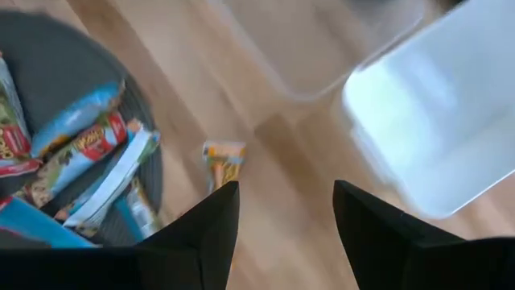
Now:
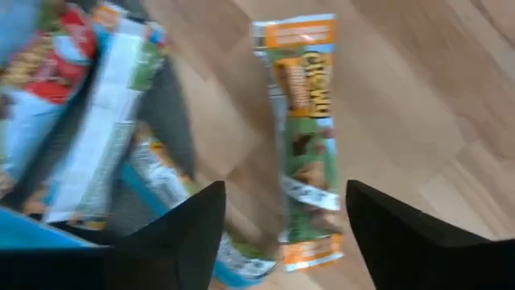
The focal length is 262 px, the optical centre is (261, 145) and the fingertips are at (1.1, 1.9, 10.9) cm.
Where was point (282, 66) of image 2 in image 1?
[213, 167]
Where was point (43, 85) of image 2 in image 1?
[90, 151]
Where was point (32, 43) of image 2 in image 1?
[92, 129]
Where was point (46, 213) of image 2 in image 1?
[66, 220]
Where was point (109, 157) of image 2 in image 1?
[113, 194]
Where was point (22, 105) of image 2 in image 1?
[75, 159]
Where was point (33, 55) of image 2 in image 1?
[90, 136]
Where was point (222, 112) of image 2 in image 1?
[182, 179]
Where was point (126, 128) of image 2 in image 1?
[127, 181]
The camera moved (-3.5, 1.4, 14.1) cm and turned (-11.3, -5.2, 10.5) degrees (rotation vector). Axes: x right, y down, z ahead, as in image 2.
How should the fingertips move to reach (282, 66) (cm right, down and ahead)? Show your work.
Same point in image 1: (213, 167)
Lens distortion: small
With the camera's turn undone = (213, 167) rotated by (11.3, 5.2, -10.5) degrees = (237, 122)
Parallax in y = 122 − 66 = 56 px
Pixels from centre = 122 − 145 = -23 px
Depth = (focal length × move down − pixels from centre × move ahead) ÷ parallax = (262 × 1.4 − (-23) × 14.1) ÷ 56 = (366.8 − (-324.3)) ÷ 56 = 691.1 ÷ 56 = 12.3 cm
Right of the camera = (x − centre x) × depth ÷ focal length = (282 − 261) × 12.3 ÷ 262 = 1.0 cm
Down from the camera = (y − centre y) × depth ÷ focal length = (66 − 145) × 12.3 ÷ 262 = -3.7 cm
Offset = (right, down, depth) − fingertips = (1.0, -3.7, 12.3) − (1.1, 1.9, 10.9) = (-0.1, -5.6, 1.4) cm
Between the fingers? no
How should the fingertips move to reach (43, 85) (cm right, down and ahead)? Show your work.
Same point in image 1: (90, 151)
Lens distortion: small
With the camera's turn undone = (90, 151) rotated by (11.3, 5.2, -10.5) degrees = (121, 128)
Parallax in x = 121 − 43 = 78 px
Pixels from centre = 121 − 261 = -140 px
Depth = (focal length × move right − pixels from centre × move ahead) ÷ parallax = (262 × (-3.5) − (-140) × 14.1) ÷ 78 = (-917 − (-1974)) ÷ 78 = 1057 ÷ 78 = 13.6 cm
Right of the camera ≈ -11.5 cm
Down from the camera ≈ -3.1 cm
Offset = (right, down, depth) − fingertips = (-11.5, -3.1, 13.6) − (1.1, 1.9, 10.9) = (-12.6, -5.0, 2.7) cm
Between the fingers? no
